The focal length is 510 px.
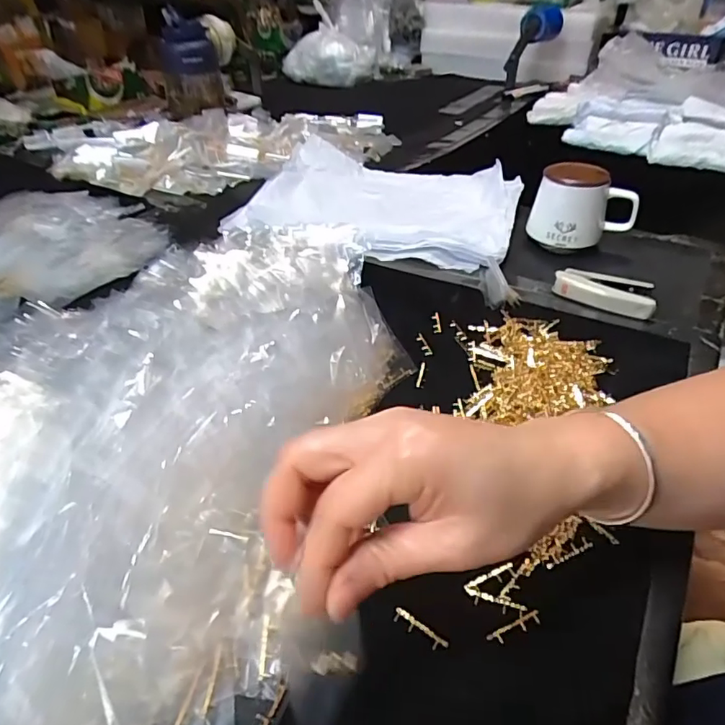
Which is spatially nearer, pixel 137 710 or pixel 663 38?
pixel 137 710

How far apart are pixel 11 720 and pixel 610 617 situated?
29.8 centimetres

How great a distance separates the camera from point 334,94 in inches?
52.93

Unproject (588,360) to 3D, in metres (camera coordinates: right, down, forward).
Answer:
(0.201, -0.002, 0.453)

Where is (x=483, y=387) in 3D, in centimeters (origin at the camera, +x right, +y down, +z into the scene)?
(10.4, 2.1, 43.6)

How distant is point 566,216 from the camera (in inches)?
23.14

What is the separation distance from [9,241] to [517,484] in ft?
2.13

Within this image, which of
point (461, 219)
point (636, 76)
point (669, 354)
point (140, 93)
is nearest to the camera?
point (669, 354)

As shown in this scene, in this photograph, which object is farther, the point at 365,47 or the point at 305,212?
the point at 365,47

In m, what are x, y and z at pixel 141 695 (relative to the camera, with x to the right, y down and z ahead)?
(-0.106, 0.160, 0.245)

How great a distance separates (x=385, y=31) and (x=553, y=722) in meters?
1.68

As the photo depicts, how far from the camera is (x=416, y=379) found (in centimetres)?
44.7

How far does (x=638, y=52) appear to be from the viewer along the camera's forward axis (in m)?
1.14

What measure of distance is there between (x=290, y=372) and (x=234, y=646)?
178 mm

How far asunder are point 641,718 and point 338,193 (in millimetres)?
666

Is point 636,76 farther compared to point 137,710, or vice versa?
point 636,76

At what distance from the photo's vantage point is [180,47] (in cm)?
96.6

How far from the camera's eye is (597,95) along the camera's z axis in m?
1.13

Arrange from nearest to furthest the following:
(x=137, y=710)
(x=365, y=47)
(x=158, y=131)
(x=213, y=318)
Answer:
(x=137, y=710), (x=213, y=318), (x=158, y=131), (x=365, y=47)

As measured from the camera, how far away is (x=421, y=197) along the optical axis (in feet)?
2.45

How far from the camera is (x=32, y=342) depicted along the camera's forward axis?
39.5 cm

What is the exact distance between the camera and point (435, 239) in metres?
0.61

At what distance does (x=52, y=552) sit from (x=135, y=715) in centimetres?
8.9
